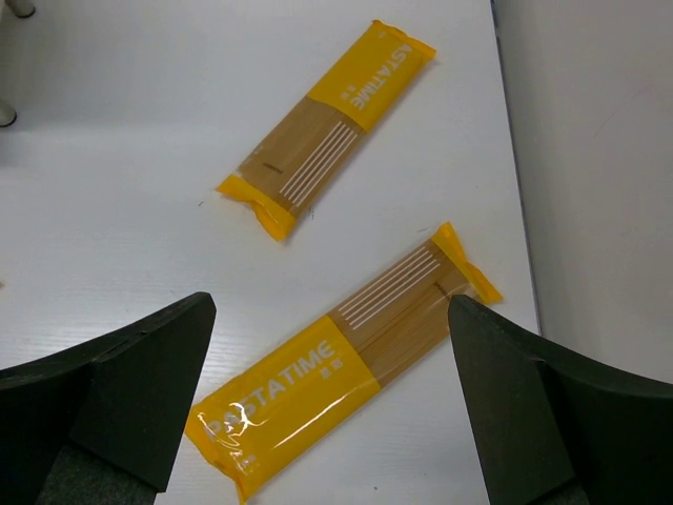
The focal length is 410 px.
The depth offset of the surface at <120, 213> relative to the surface at <342, 456> is 63 mm.
The surface at <459, 243> sits 410 mm from the camera.
From the viewpoint of this photo, the surface at <195, 83> is 482 mm away.
The camera sees the surface at <277, 273> at a depth of 415 mm.
The depth of the surface at <192, 194> is 438 mm.
